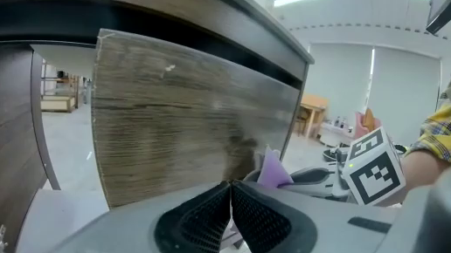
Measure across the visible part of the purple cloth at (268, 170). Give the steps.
Physical span ~ 4.8 cm
Opposite edges: (258, 177), (281, 163)
Span in pixels = sqrt((281 - 258)**2 + (177 - 163)**2) = 27 px
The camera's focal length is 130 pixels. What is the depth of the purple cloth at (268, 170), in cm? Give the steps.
Depth = focal length * physical span / span in pixels = 130 * 4.8 / 27 = 23.1 cm
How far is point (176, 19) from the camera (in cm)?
11.2
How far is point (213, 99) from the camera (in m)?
0.165
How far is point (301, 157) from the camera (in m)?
1.587
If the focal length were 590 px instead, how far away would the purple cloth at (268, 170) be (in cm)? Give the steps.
Depth = focal length * physical span / span in pixels = 590 * 4.8 / 27 = 104.9 cm
